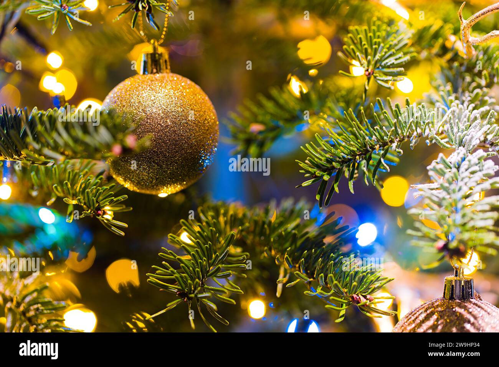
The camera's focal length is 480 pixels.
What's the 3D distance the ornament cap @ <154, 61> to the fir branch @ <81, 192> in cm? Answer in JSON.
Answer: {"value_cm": 7.8}
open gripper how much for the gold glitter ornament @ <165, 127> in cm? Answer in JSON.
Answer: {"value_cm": 5.7}
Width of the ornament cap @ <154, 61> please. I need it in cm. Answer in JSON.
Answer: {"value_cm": 1.7}
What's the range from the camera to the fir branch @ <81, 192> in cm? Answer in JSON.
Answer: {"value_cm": 22.9}
